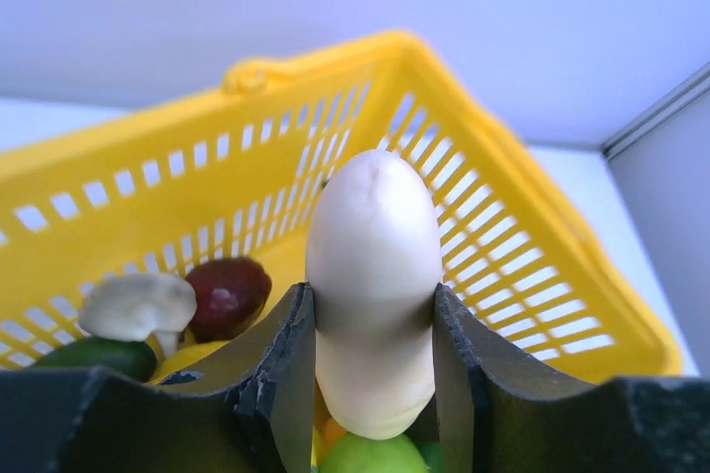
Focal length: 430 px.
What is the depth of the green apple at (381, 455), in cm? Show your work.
Real size ≈ 6.8 cm
Endpoints: (323, 455), (421, 455)
Apparent size = 421 − 323 = 98 px
Depth = focal length × real size / apparent size = 430 × 6.8 / 98 = 29.8 cm
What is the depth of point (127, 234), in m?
0.286
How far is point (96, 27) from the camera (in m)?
0.432
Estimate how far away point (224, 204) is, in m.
0.344
